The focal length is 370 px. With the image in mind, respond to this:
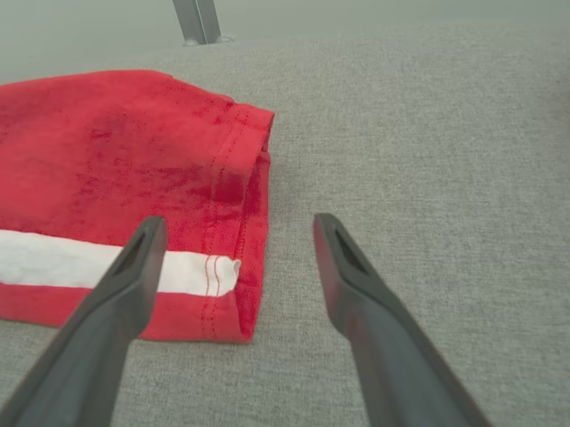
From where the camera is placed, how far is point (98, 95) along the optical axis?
0.165 metres

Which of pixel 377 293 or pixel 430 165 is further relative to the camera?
pixel 430 165

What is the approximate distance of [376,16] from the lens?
61.2 centimetres

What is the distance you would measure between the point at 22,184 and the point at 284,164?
149 millimetres

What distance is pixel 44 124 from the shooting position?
17.2 cm

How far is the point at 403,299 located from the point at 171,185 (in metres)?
0.120

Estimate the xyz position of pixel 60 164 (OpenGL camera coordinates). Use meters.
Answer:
(-0.112, 0.025, -0.170)

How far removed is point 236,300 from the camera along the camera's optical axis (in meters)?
0.172

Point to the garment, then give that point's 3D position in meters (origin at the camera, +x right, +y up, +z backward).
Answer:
(24, 174), at (-0.137, 0.020, -0.175)

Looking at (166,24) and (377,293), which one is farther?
(166,24)

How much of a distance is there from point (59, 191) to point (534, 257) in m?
0.228

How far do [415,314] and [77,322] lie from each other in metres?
0.142

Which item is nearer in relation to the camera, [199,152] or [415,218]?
[199,152]

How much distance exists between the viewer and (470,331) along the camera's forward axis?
166 mm

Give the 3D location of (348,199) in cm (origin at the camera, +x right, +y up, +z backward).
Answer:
(3.4, 0.8, -21.0)

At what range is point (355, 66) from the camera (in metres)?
0.301

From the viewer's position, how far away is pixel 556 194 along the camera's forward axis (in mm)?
204

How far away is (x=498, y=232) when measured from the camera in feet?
0.630
